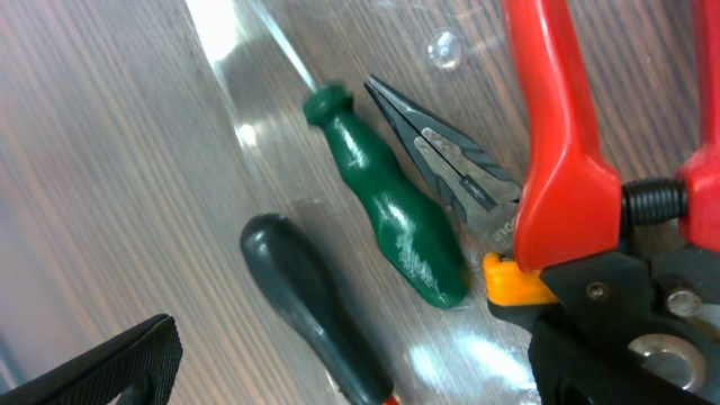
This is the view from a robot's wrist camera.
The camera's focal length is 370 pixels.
Which is farther out, the point at (502, 197) or the point at (152, 160)? -> the point at (152, 160)
What depth would a depth sensor at the camera report for the point at (21, 280)? -> 22 cm
Would you say the point at (640, 206) sits under 3.8 cm away from the camera? -> no
Which is farther away in this picture, the point at (102, 159) or the point at (713, 180)? -> the point at (102, 159)
